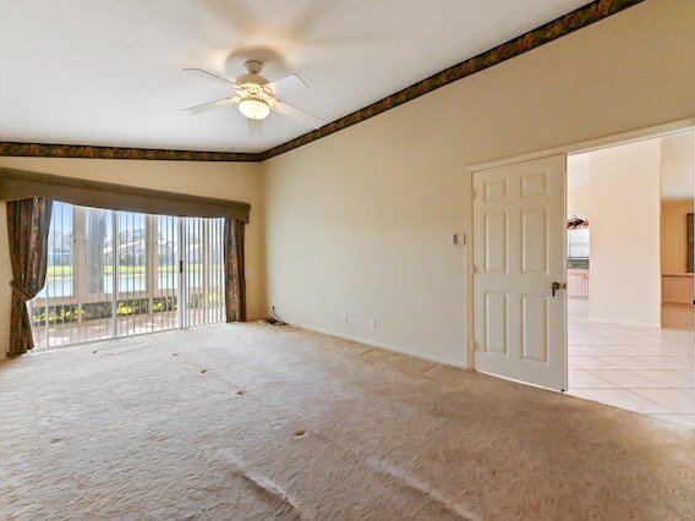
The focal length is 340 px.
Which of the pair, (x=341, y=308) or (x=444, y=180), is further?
(x=341, y=308)

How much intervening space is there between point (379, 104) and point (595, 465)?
3907 mm

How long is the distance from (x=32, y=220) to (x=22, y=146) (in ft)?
3.13

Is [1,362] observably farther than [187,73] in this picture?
Yes

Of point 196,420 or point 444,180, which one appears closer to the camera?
point 196,420

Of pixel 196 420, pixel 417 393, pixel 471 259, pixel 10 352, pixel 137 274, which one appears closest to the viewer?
pixel 196 420

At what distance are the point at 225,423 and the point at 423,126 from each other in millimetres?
3430

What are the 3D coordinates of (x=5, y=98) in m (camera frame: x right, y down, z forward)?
(-3.28, -1.55, 3.22)

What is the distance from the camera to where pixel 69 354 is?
4.15 metres

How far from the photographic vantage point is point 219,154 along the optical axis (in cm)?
570

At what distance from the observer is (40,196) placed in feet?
13.7

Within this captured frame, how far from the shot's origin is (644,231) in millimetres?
5723

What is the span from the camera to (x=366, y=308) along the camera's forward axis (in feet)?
14.7

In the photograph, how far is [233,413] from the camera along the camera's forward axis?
2556 mm

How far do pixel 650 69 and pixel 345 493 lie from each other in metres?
3.39

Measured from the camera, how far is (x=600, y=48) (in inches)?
103

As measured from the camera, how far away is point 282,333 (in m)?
5.14

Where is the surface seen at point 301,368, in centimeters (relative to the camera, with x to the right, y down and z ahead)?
(-49, 114, 358)

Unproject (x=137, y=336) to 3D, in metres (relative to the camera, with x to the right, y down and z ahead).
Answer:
(-3.07, 1.12, 4.94)

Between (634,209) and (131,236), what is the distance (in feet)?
26.5

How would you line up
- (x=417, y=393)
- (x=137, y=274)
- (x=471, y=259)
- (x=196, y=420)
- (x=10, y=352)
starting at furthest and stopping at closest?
(x=137, y=274), (x=10, y=352), (x=471, y=259), (x=417, y=393), (x=196, y=420)

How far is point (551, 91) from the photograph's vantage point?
9.42 ft

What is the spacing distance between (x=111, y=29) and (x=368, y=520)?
3.52 m
